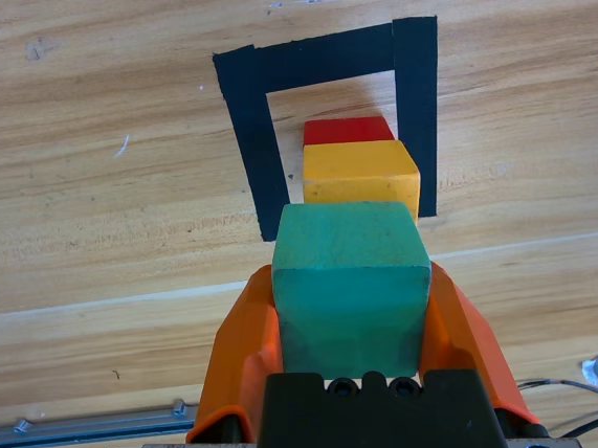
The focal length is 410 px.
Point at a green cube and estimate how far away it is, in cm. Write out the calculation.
Location: (350, 261)
Edges: (274, 292), (429, 287)
Size in pixels = sqrt((429 - 274)^2 + (292 - 287)^2) = 155 px
True size: about 4.2 cm
Distance from the camera = focal length * true size / size in pixels = 410 * 4.2 / 155 = 11.1 cm
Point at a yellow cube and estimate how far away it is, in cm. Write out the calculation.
Location: (361, 170)
Edges: (303, 176), (419, 181)
Size in pixels = sqrt((419 - 303)^2 + (181 - 176)^2) = 116 px
True size: about 4.0 cm
Distance from the camera = focal length * true size / size in pixels = 410 * 4.0 / 116 = 14.1 cm
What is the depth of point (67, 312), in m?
0.275
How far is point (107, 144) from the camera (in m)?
0.212
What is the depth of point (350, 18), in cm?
18.2
